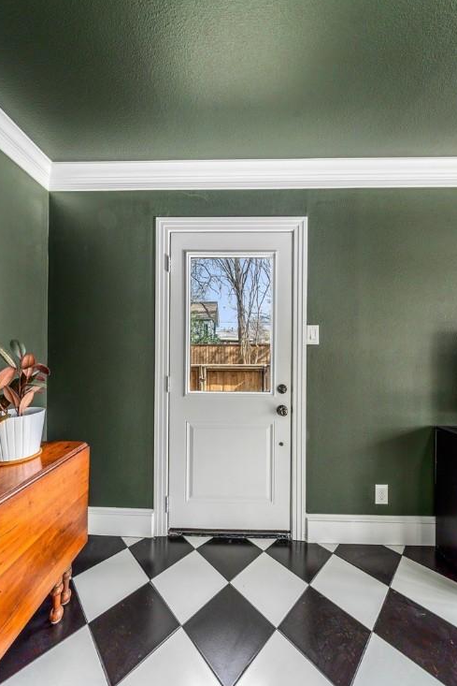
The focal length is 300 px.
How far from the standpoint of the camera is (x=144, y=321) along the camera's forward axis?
2.00 metres

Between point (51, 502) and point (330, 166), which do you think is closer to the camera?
point (51, 502)

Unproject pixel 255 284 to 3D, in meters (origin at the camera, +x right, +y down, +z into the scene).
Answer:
(0.18, -0.38, 2.01)

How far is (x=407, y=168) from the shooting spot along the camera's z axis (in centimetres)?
191

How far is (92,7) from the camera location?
3.50 ft

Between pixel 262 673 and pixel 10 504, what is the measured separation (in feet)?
3.63

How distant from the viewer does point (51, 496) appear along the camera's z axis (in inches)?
47.9

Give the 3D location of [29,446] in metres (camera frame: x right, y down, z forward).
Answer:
(-0.84, 0.44, 1.27)

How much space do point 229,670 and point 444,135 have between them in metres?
2.71

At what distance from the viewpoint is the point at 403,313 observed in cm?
195

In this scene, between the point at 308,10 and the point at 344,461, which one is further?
the point at 344,461

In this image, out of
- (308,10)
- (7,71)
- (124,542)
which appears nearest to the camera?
(308,10)

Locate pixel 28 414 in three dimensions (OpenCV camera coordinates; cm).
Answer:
(-87, 31, 130)

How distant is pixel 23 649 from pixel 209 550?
94cm

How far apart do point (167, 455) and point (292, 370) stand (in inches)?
38.9

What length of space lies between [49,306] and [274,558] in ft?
6.94

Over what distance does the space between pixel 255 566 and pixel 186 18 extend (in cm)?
248

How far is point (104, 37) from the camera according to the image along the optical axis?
3.82 ft

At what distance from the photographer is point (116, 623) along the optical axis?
4.31ft

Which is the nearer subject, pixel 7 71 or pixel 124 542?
pixel 7 71

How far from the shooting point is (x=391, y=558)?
1.78 metres

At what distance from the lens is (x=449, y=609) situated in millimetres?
1417

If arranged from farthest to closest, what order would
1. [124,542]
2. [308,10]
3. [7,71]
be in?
1. [124,542]
2. [7,71]
3. [308,10]
